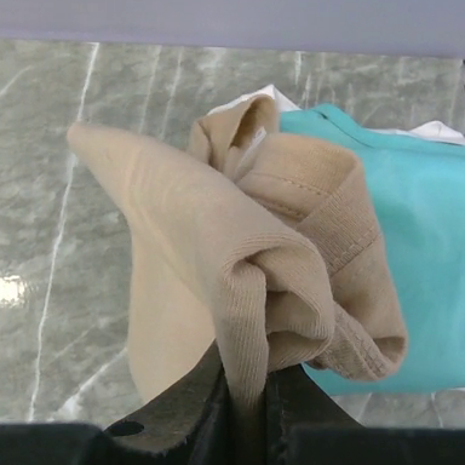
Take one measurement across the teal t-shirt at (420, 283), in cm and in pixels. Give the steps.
True size ≈ 19.4 cm
Edges: (407, 136), (430, 391)
Apparent size = √((430 - 407)² + (391 - 136)²) = 256 px
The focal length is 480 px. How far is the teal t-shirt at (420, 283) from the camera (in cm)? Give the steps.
Distance from the camera = focal length × true size / apparent size = 480 × 19.4 / 256 = 36.4 cm
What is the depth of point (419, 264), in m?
0.341
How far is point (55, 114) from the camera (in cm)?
34.6
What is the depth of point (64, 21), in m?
0.325
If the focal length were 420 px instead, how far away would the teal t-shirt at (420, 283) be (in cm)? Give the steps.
Distance from the camera = focal length × true size / apparent size = 420 × 19.4 / 256 = 31.8 cm
